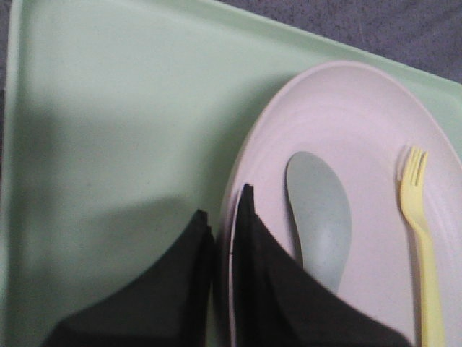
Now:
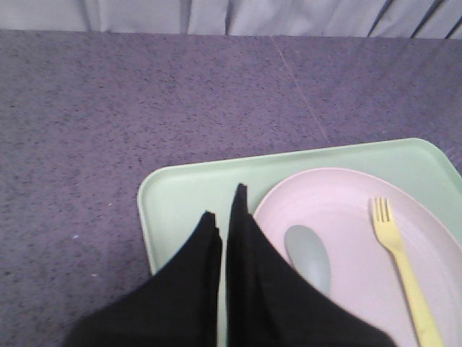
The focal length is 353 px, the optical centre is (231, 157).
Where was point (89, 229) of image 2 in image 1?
out of view
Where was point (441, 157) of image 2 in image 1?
out of view
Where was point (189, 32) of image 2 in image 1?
out of view
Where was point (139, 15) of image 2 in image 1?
out of view
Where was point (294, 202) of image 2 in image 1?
[314, 117]
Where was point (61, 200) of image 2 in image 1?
out of view
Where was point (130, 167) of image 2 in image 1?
out of view
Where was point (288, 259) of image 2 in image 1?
[285, 209]
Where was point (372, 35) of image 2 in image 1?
out of view
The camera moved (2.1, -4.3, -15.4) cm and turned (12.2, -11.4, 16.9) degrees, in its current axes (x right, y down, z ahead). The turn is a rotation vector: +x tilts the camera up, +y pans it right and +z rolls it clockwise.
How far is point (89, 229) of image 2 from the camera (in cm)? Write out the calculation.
In image 1: out of view, so can't triangulate
Depth ≈ 29.0 cm
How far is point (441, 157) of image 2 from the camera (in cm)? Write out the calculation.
In image 1: out of view, so can't triangulate
Depth ≈ 44.1 cm
